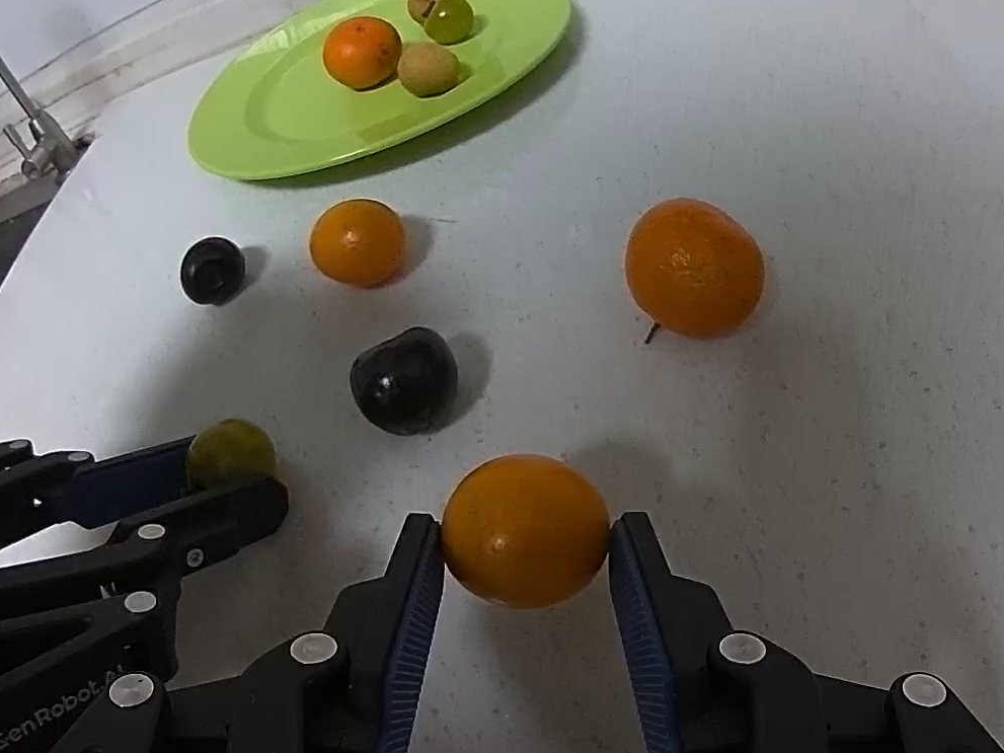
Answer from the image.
If the goal is to get the plate near [272, 116] farther from the photo's vertical midline, should I tap its left or right side? Right
Poking the plate near [272, 116] so it moves toward the image's vertical centre line: right or left side? Left
